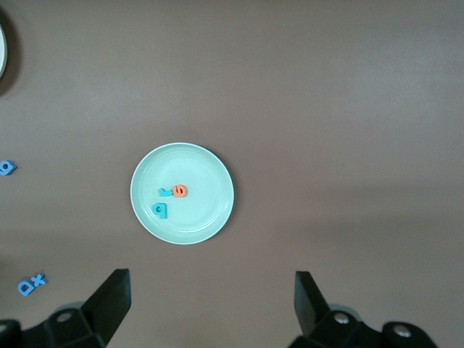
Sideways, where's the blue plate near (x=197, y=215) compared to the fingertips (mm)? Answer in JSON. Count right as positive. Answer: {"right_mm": -58}
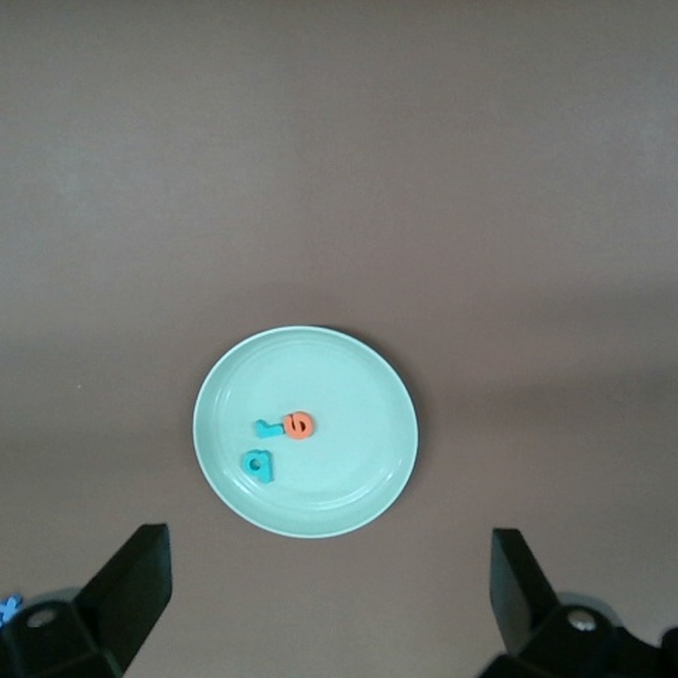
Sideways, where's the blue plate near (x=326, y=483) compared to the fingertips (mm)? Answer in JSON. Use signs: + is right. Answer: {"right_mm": -28}
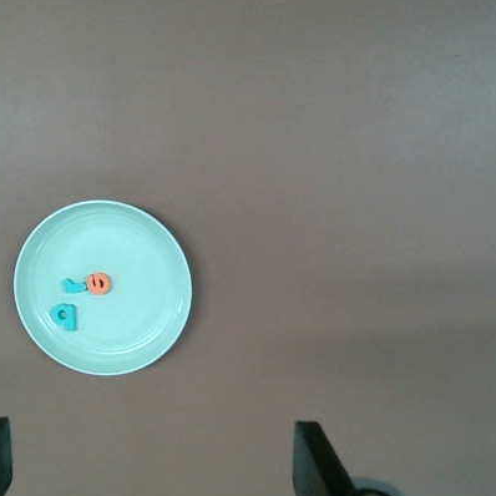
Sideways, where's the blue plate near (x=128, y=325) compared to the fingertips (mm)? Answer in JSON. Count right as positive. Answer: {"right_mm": -55}
